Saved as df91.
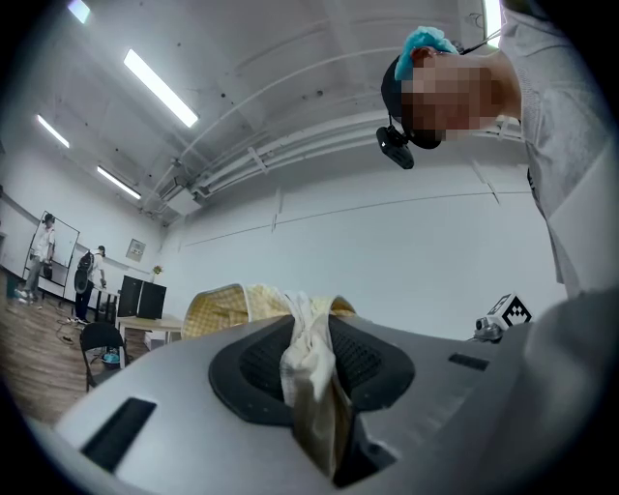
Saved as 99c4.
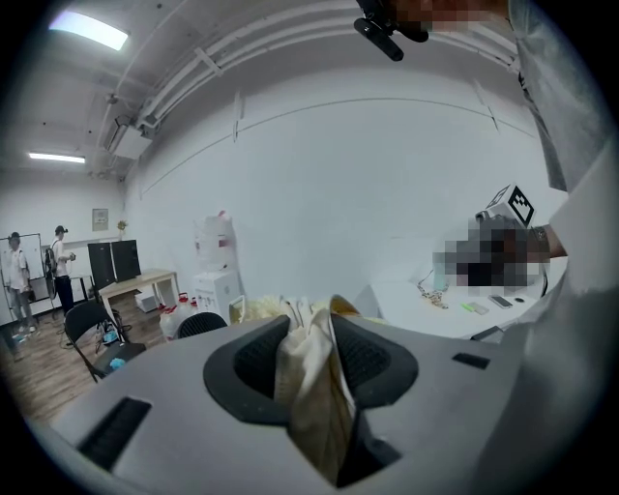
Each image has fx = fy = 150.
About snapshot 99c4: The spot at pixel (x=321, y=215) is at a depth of 1.00 m.
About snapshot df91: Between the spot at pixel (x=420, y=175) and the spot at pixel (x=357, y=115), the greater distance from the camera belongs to the spot at pixel (x=420, y=175).
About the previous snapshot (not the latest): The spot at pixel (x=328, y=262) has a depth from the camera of 1.27 m.
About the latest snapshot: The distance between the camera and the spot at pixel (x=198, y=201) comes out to 1.30 m.
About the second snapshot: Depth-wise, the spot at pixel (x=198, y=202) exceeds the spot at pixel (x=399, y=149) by 0.49 m.
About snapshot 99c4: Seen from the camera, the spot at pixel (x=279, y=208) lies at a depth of 1.07 m.
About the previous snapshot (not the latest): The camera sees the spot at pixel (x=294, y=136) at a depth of 1.27 m.
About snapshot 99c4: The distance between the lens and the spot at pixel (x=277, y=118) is 1.00 m.
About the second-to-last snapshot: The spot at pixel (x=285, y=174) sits 2.07 m from the camera.
